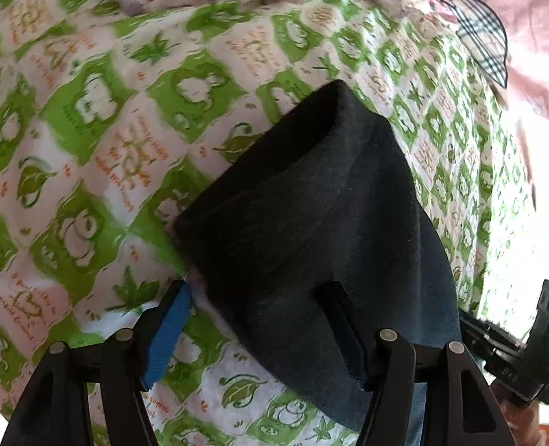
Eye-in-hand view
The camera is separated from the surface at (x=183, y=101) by 4.3 inches.
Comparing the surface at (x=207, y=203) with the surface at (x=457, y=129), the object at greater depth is the surface at (x=457, y=129).
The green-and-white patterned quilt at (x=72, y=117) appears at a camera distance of 3.1 inches.
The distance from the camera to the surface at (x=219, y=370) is 4.3 inches.
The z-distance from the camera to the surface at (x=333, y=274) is 4.5 inches.
